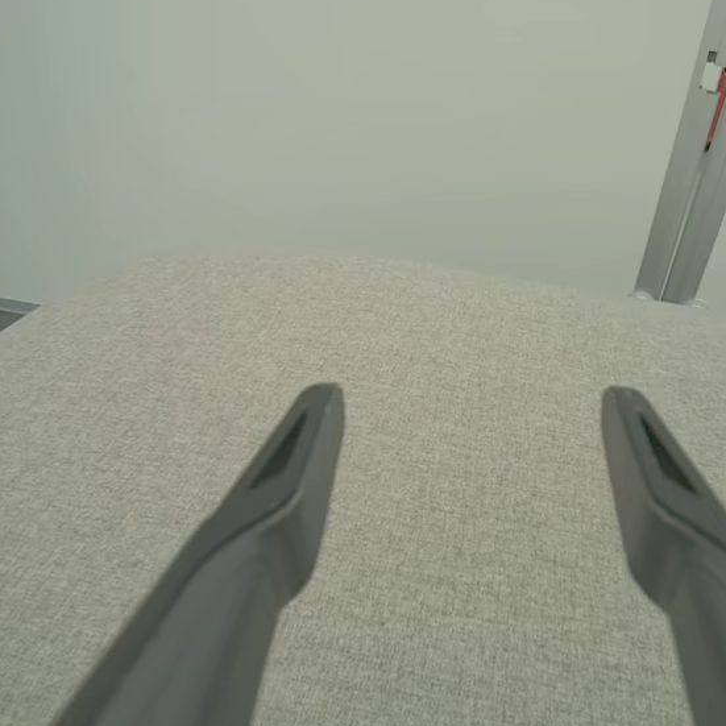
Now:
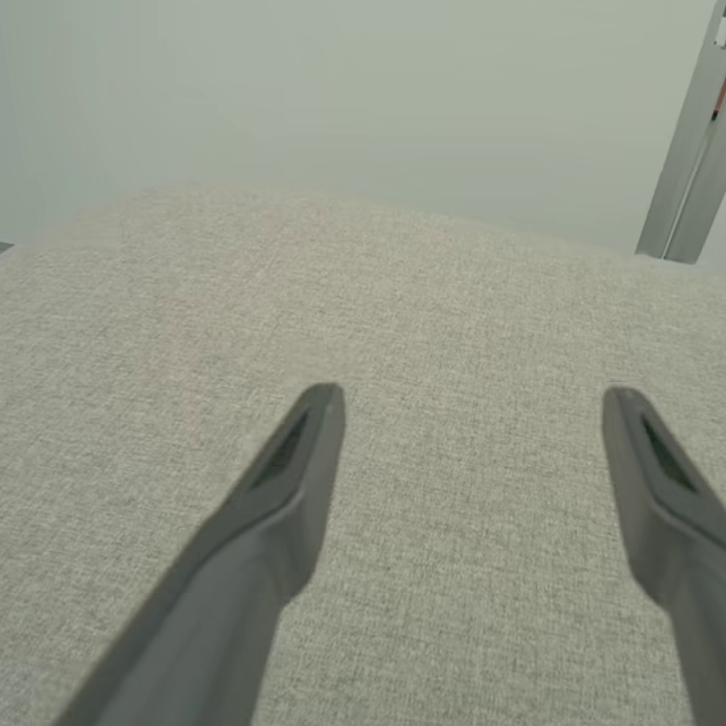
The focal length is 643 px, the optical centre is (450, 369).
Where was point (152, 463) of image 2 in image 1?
[158, 525]
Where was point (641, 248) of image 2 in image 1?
[638, 288]
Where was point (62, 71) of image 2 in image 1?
[76, 138]
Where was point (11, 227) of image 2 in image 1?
[29, 290]
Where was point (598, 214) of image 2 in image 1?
[595, 254]
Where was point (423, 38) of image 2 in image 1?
[418, 95]
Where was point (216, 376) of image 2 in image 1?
[219, 437]
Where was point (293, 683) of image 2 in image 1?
out of view
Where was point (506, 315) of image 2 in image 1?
[498, 366]
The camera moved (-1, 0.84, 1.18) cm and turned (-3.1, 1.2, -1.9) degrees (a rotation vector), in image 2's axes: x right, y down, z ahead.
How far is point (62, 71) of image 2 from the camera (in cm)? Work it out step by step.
In image 1: (76, 138)
Lens distortion: too large to triangulate
Depth by eye ≈ 73.9 cm
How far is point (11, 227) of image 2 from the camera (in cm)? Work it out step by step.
In image 1: (29, 290)
Lens distortion: too large to triangulate
Depth by eye ≈ 87.0 cm
